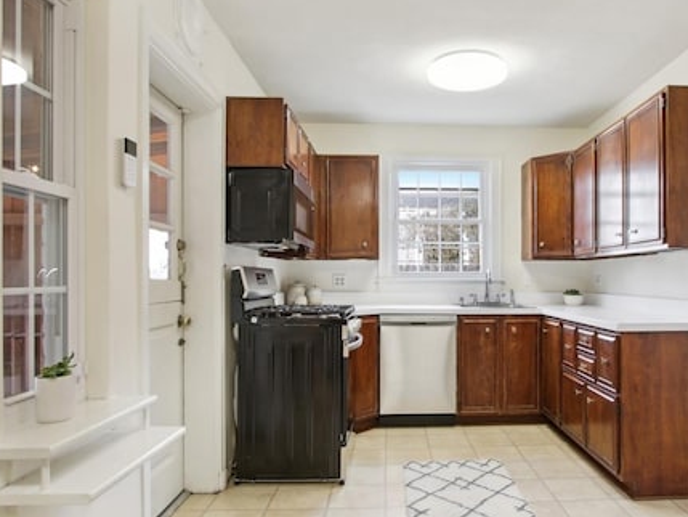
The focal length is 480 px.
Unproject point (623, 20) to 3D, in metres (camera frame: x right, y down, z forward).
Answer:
(1.58, -1.35, 2.57)

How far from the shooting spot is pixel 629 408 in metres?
2.42

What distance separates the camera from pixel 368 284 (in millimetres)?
4543

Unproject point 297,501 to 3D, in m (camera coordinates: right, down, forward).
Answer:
(-0.24, 1.31, 2.61)

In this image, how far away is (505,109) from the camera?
406 cm

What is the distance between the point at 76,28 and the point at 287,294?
2830 mm

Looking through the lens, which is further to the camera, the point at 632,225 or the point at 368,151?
the point at 368,151

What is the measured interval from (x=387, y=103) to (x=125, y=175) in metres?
2.71

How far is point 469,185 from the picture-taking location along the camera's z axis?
15.1 feet

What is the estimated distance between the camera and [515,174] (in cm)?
450

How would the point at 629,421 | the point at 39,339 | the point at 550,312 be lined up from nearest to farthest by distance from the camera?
the point at 39,339
the point at 629,421
the point at 550,312

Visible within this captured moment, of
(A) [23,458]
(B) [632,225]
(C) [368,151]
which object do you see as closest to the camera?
(A) [23,458]

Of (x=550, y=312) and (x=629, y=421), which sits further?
(x=550, y=312)

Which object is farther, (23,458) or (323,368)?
(323,368)

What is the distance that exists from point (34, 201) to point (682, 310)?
331 cm

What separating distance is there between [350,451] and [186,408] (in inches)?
47.0

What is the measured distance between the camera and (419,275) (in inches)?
179

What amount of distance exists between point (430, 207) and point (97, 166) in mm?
3334

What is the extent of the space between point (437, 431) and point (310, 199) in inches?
81.1

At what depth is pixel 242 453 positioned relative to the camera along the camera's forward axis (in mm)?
2846

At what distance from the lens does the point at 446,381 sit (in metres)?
3.80

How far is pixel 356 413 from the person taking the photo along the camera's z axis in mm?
3700

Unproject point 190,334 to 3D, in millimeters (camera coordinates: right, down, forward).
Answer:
(-831, 425, 2779)
